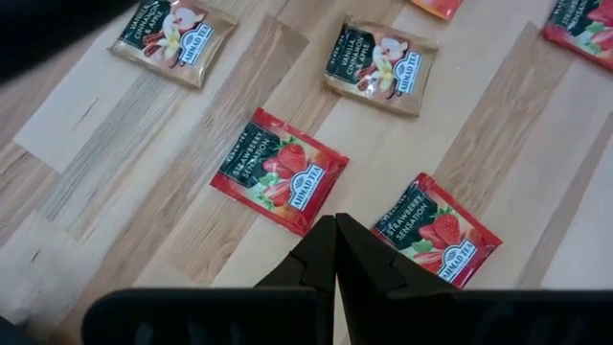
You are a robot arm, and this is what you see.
Input: Estimate depth: the spot at (412, 234).
[1] 8.6 inches
[2] 5.8 inches
Output: 1
Input: How far does the spot at (278, 139) lie from the point of view of this shot?
[1] 8.8 inches
[2] 5.9 inches
Output: 1
Input: Which is farther away in this picture, the spot at (223, 224) or the spot at (326, 284)?
[1] the spot at (223, 224)
[2] the spot at (326, 284)
Output: 1
Input: The spot at (399, 16) — depth?
[1] 19.2 inches
[2] 2.3 inches
[3] 4.7 inches
[4] 9.5 inches
Output: 4
